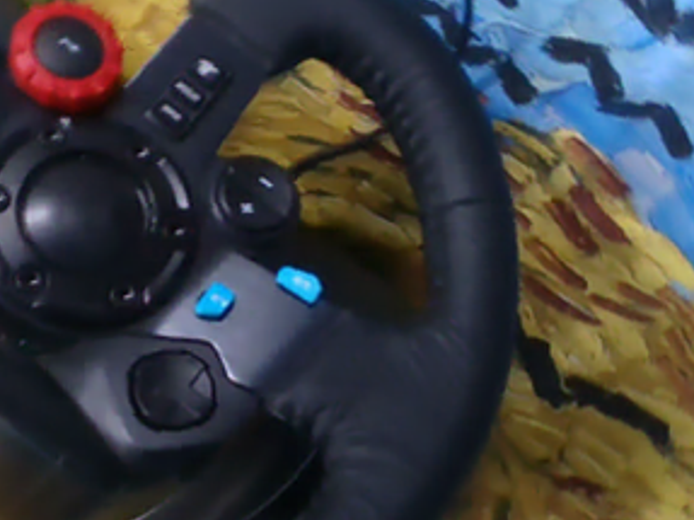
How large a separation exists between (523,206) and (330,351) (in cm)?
16.8

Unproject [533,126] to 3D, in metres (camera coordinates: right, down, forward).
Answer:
(0.075, -0.054, 0.456)

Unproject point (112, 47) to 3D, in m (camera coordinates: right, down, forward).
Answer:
(-0.072, -0.066, 0.332)

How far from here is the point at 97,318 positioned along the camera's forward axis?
0.31m

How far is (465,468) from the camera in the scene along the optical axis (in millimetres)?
323

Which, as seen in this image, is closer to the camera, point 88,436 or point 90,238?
point 90,238

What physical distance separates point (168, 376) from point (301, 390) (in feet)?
0.13

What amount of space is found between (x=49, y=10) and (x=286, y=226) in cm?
9.9

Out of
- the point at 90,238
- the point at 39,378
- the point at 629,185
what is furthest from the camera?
the point at 629,185

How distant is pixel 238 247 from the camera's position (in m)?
0.33

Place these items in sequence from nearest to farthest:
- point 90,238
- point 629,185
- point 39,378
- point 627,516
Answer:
point 90,238, point 39,378, point 629,185, point 627,516

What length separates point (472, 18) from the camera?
0.45m

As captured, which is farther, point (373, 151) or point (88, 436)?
point (373, 151)

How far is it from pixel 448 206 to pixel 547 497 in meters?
0.20

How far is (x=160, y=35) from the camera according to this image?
18.28 inches

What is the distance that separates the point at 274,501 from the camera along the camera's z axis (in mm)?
346

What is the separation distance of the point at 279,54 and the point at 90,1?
14.8 centimetres

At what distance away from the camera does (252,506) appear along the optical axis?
1.125 feet

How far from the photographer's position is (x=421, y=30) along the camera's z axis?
0.36 meters

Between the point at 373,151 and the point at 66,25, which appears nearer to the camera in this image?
the point at 66,25

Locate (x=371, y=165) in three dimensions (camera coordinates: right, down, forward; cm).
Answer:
(1.0, -4.0, 46.7)

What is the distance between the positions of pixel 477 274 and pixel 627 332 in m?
0.16

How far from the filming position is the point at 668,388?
47.8 centimetres
